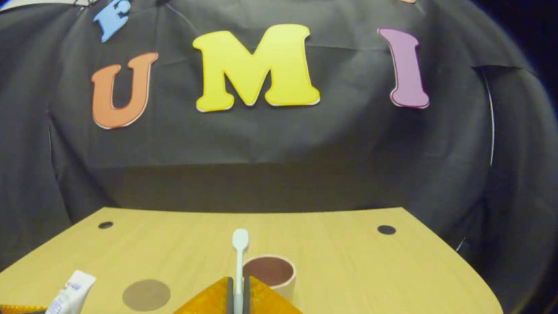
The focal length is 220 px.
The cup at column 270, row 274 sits 27 centimetres from the camera.
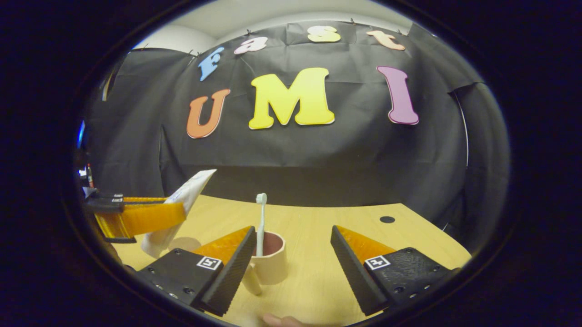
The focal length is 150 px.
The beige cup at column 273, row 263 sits 15 centimetres from the camera.
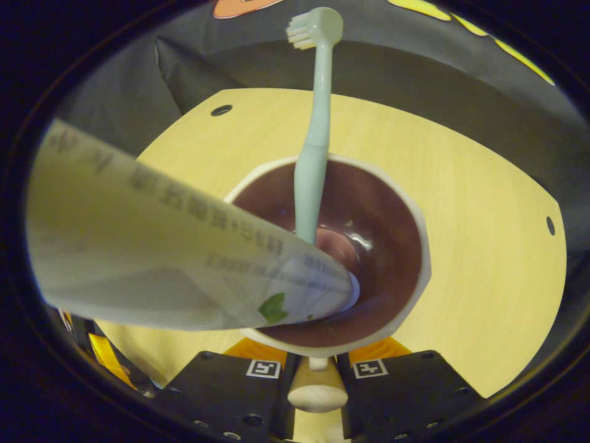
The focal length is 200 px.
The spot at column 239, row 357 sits 7 centimetres from the camera.
